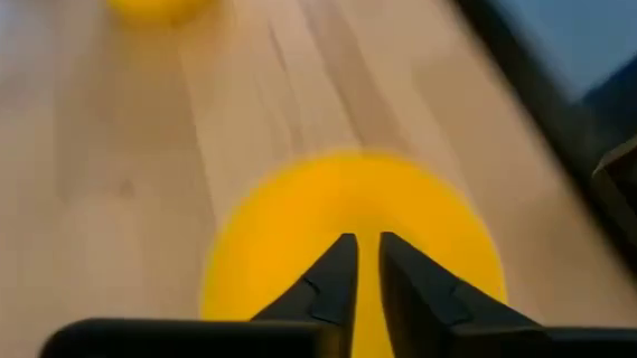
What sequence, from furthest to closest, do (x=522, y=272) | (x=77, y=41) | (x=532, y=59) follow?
1. (x=77, y=41)
2. (x=532, y=59)
3. (x=522, y=272)

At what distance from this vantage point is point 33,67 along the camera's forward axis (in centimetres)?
27.9

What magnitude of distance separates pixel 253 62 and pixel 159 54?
0.240 feet

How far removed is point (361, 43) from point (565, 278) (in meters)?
0.190

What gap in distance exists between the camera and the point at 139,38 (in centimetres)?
27.8

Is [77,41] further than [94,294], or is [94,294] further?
[77,41]

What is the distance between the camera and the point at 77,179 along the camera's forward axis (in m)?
0.234

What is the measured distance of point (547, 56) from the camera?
0.235m

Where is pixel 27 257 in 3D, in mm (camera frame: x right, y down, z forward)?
(-174, 47, 216)

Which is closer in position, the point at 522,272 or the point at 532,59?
the point at 522,272

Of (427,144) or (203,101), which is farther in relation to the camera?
(203,101)

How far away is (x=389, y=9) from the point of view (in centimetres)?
26.4

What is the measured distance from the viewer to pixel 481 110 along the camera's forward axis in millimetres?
223

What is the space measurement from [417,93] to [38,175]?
253 mm

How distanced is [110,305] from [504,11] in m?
0.315

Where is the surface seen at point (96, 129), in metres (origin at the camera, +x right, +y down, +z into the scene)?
(-0.151, -0.034, 0.248)

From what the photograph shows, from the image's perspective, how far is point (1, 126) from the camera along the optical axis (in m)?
0.258

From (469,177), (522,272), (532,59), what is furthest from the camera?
(532,59)

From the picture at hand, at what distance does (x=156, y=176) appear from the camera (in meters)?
0.229

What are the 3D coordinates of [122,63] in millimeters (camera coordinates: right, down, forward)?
(-145, -86, 270)

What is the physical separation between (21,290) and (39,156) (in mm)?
89

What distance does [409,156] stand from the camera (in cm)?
21.6

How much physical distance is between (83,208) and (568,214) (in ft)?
0.930
